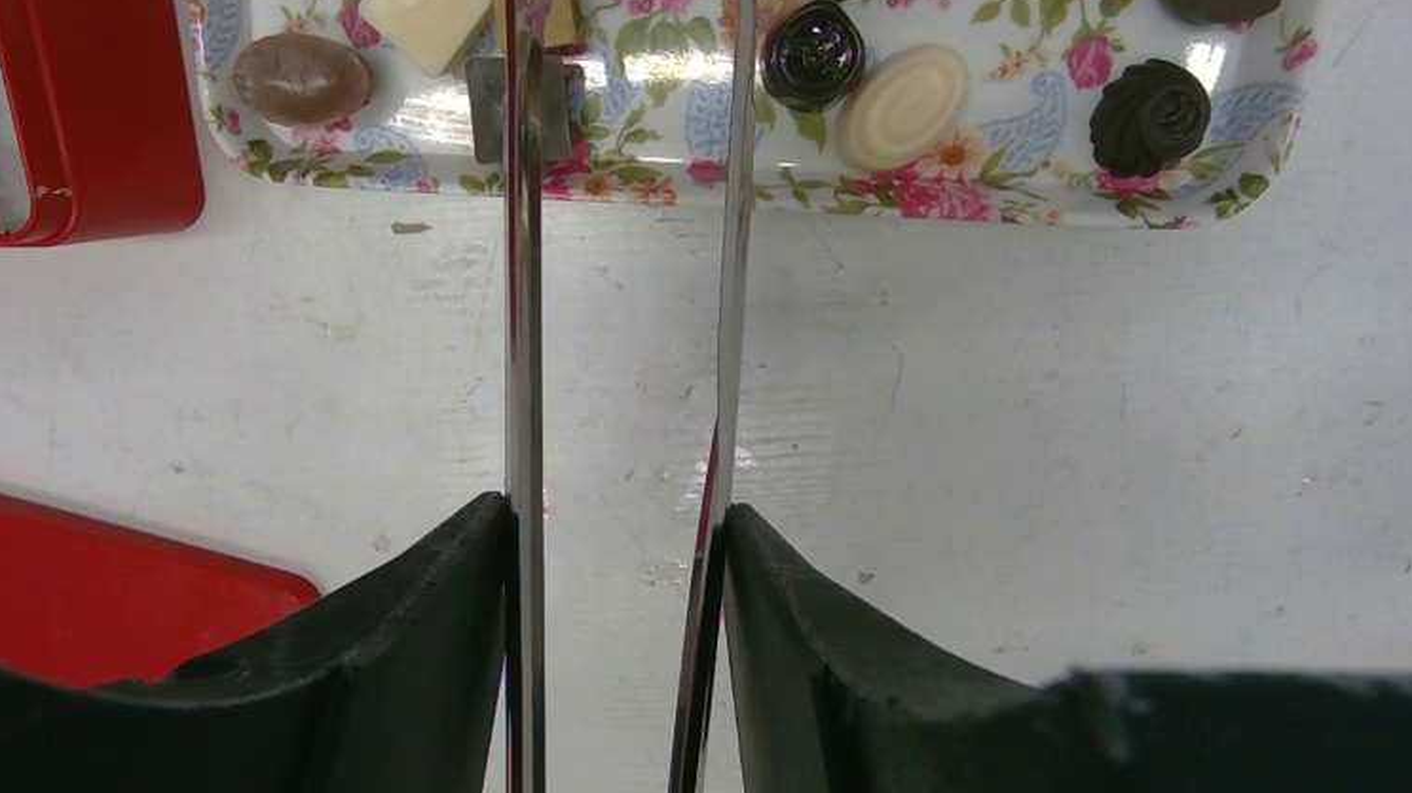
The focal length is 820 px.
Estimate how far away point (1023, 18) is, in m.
0.218
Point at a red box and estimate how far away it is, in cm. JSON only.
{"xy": [82, 14], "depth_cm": 20.7}
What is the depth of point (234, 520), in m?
0.293
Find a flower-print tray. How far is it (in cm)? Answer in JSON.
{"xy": [1048, 19], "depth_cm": 21.8}
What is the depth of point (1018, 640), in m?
0.275
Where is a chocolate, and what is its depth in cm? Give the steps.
Position in the image: (1149, 120)
Edges: (1114, 82), (1180, 158)
Size in pixels = √((1180 − 1114)² + (158 − 82)²) = 101 px
Real size ≈ 2.6 cm
Depth = focal length × real size ÷ size in pixels = 820 × 2.6 ÷ 101 = 21.1 cm
